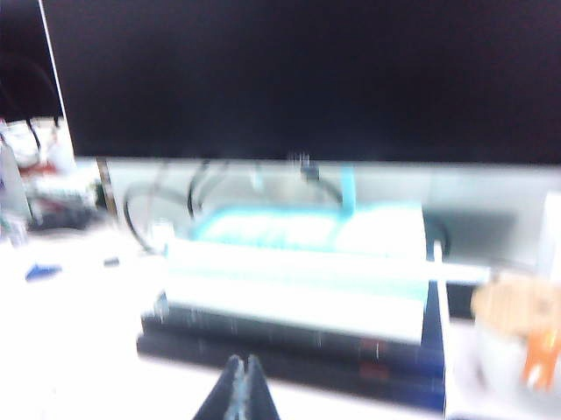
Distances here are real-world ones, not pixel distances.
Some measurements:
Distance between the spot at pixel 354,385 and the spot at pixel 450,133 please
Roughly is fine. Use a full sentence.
The distance separating the spot at pixel 354,385 and the spot at pixel 450,133 is roughly 233mm.
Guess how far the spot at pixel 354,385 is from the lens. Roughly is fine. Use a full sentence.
From where the picture was taken, the spot at pixel 354,385 is about 339mm away.
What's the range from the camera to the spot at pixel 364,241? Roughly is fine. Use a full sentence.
From the look of it, the spot at pixel 364,241 is 413mm from the camera.
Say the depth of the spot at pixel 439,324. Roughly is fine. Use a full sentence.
Along the camera's viewing axis, the spot at pixel 439,324 is 359mm out.
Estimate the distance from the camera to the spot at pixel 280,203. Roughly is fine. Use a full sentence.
In this image, the depth of the spot at pixel 280,203 is roughly 569mm.
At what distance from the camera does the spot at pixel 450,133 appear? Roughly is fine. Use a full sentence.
The estimated depth of the spot at pixel 450,133 from the camera is 352mm.
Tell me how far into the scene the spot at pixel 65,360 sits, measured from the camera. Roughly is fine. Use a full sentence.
The spot at pixel 65,360 sits 402mm from the camera.
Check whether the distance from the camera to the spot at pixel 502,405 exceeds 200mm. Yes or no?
Yes.
